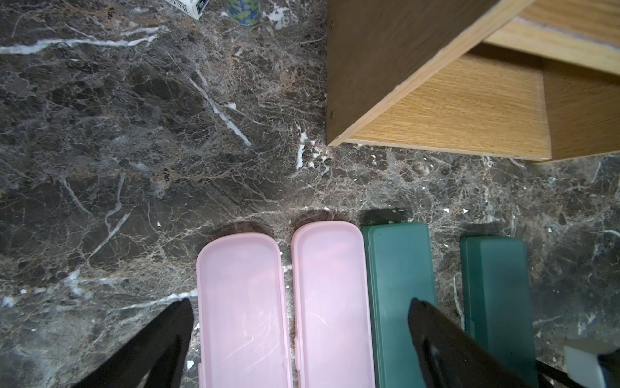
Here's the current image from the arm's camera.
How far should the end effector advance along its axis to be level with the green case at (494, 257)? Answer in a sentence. The forward offset of the green case at (494, 257) from the gripper's fingertips along the gripper's pointing direction is 12.6 centimetres.
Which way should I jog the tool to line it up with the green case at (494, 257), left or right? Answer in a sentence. In this image, the green case at (494, 257) sits on the gripper's right.
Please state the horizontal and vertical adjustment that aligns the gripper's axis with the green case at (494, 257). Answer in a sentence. The in-plane displacement from the gripper axis to the green case at (494, 257) amounts to 21.6 centimetres right and 9.0 centimetres down.
